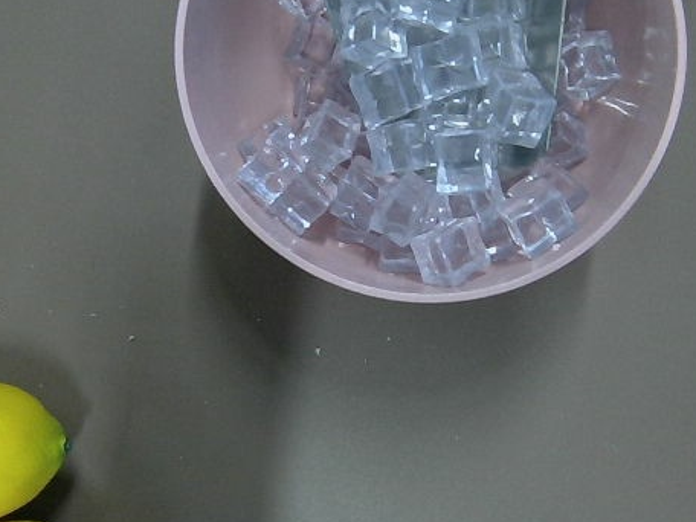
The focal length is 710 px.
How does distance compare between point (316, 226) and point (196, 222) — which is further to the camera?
point (196, 222)

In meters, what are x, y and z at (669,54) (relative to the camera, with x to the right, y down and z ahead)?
(0.127, -0.082, 0.285)

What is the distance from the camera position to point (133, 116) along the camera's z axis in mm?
377

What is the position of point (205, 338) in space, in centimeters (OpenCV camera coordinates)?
(-7.5, 4.1, 36.9)

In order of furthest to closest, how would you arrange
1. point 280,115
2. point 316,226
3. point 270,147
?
point 280,115 > point 316,226 > point 270,147

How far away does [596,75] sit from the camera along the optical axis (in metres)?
0.316

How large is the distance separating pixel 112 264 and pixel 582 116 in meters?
0.248

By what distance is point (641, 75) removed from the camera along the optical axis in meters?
0.302

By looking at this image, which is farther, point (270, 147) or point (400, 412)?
point (400, 412)

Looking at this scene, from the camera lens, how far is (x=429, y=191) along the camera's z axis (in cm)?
29.3

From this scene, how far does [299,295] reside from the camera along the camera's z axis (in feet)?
1.213

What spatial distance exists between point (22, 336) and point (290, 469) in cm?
15.9

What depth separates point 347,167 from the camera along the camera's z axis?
12.50 inches

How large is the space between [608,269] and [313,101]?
174mm

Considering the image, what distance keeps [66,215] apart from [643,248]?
30.4cm

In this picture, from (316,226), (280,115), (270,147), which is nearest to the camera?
(270,147)

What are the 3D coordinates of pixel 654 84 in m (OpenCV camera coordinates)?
(0.125, -0.072, 0.293)

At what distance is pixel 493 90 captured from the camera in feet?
0.939

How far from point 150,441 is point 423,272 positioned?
0.176 metres

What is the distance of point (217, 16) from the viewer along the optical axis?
0.303m

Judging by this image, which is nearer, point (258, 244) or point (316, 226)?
point (316, 226)

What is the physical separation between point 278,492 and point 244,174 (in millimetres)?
170

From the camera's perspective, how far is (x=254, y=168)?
0.300 metres
